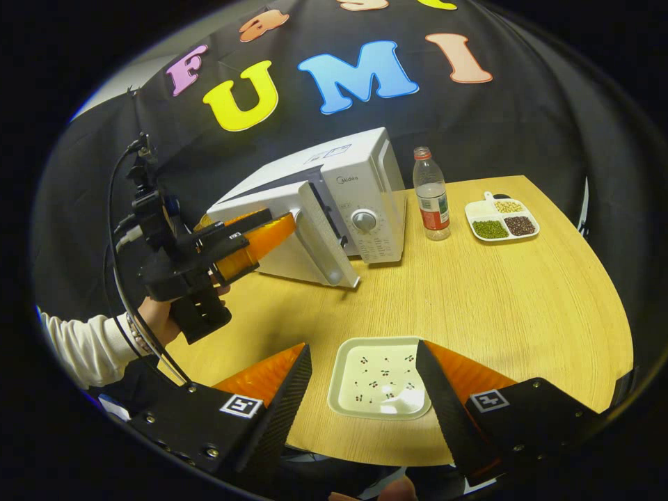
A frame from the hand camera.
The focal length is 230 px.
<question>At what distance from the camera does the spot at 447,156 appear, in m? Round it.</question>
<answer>I'd estimate 0.61 m.</answer>
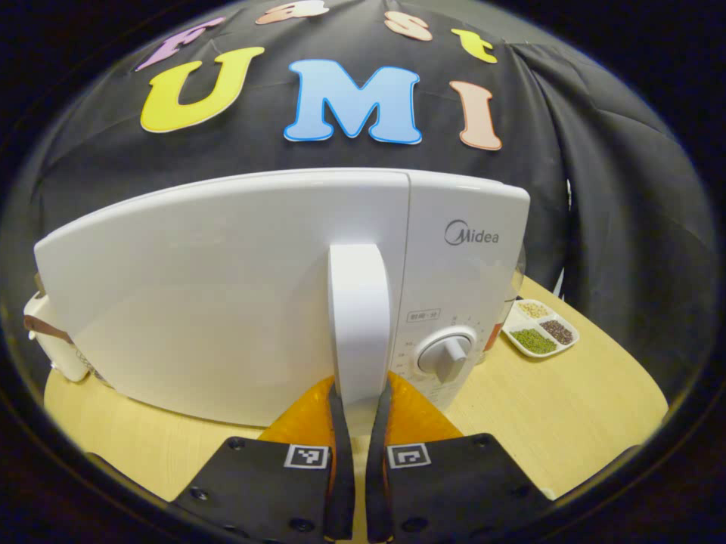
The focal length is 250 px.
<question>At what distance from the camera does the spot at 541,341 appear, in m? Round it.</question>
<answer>I'd estimate 0.32 m.</answer>
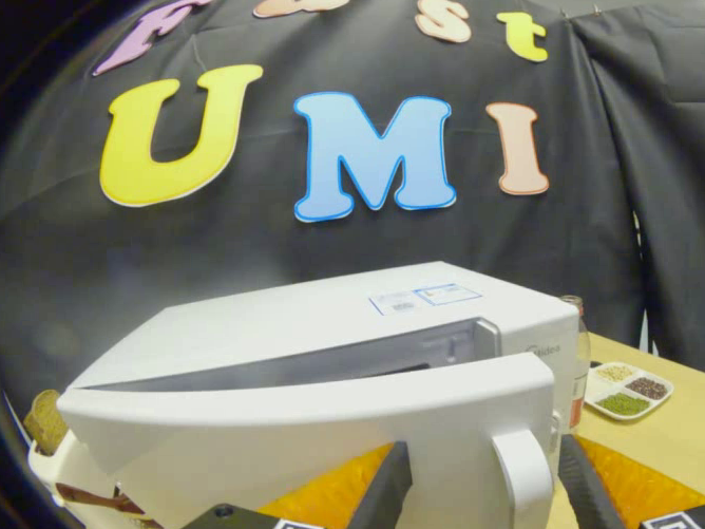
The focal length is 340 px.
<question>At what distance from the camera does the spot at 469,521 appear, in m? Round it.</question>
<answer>I'd estimate 0.13 m.</answer>
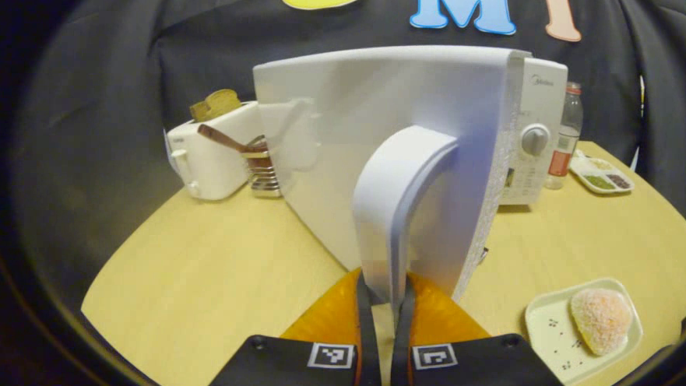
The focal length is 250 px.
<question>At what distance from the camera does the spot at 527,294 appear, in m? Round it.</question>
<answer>I'd estimate 0.22 m.</answer>
